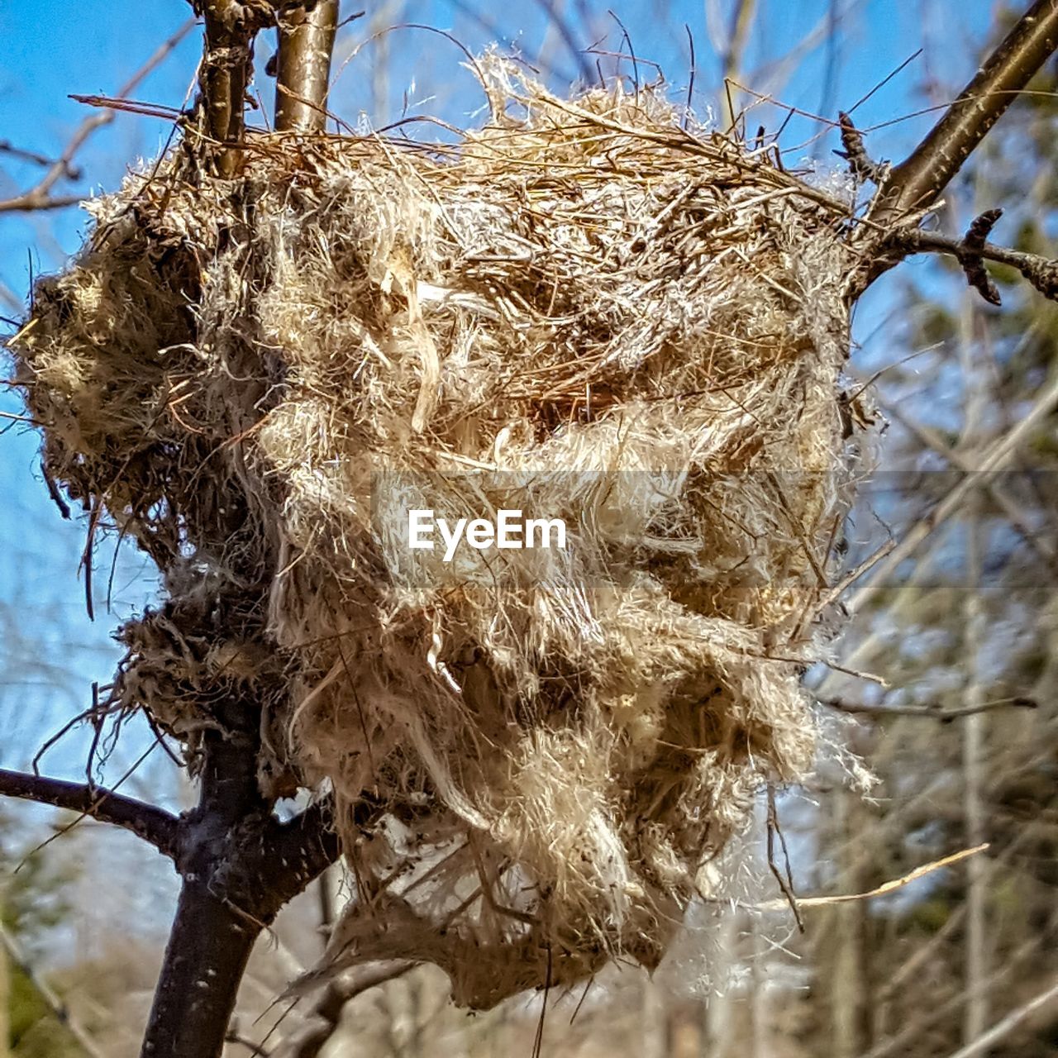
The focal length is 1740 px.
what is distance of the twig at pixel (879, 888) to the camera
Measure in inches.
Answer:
roughly 8.8 in
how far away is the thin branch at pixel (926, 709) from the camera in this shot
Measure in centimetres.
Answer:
roughly 27.5 cm
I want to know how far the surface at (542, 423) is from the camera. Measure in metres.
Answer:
roughly 0.217 m
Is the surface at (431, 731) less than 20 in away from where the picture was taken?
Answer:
yes
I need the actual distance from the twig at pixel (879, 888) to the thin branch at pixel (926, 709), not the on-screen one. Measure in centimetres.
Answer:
roughly 5.7 cm
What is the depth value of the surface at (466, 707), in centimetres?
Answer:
roughly 21.3 cm
